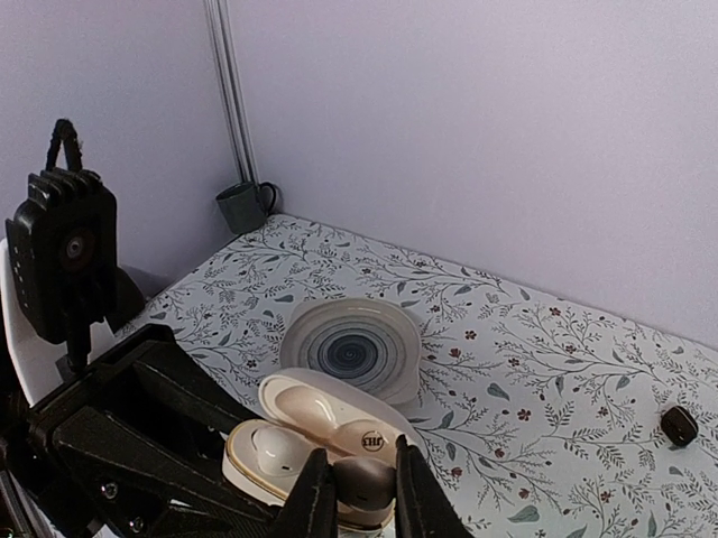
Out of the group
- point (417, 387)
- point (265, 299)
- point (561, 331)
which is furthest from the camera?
point (265, 299)

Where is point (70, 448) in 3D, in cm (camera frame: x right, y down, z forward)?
(-9.1, 5.7, 8.6)

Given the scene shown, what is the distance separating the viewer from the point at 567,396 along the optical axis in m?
0.411

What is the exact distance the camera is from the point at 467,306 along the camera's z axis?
1.824ft

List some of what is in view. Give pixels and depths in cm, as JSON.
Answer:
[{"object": "lid", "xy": [327, 409], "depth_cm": 10.7}, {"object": "round grey plate", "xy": [350, 349], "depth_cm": 49.8}]

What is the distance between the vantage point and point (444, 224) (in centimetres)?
61.6

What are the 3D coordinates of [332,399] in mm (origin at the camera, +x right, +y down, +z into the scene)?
(-8, 38, 106)

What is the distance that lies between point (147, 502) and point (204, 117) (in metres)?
0.729

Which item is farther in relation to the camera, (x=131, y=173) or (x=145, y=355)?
(x=131, y=173)

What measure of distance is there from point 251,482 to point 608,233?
1.763 ft

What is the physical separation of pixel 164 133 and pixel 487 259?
0.618 m

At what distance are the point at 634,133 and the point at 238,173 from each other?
0.748 metres

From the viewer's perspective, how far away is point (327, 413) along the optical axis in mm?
107

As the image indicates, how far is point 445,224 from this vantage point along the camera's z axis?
615 mm

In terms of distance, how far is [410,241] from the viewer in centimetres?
67.7

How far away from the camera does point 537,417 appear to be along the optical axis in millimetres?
396

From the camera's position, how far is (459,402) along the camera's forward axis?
1.404 ft
